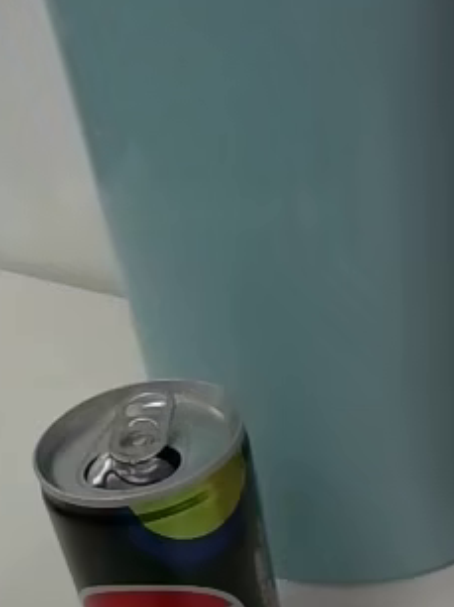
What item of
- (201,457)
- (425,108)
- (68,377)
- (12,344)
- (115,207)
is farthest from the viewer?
(12,344)

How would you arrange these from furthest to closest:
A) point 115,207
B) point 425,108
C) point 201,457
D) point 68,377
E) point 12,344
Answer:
point 12,344
point 68,377
point 115,207
point 425,108
point 201,457

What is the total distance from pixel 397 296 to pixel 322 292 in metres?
0.021

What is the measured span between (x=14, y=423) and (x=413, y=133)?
11.35 inches

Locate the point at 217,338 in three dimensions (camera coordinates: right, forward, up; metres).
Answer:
(-0.003, 0.242, -0.011)

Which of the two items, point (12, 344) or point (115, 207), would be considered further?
point (12, 344)

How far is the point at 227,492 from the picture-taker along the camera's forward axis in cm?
17.6

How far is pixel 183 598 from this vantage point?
17.8 centimetres

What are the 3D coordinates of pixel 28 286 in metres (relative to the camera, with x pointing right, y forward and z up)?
(-0.156, 0.617, 0.012)

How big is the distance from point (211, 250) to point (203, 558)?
90mm

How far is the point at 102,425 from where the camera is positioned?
197 mm

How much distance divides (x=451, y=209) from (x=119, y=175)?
0.097 meters

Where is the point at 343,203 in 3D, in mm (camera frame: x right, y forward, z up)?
(31, 211, 26)

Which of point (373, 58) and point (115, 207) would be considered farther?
point (115, 207)

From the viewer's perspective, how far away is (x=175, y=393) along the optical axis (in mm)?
206

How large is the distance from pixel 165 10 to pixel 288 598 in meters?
0.191

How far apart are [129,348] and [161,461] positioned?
30.6cm

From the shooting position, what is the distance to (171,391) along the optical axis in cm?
20.7

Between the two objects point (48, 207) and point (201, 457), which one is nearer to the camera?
point (201, 457)

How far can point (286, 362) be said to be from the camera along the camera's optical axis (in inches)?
9.23

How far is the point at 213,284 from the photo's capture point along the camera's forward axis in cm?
23.4

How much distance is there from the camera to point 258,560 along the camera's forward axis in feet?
0.630

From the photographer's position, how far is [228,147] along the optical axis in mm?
210
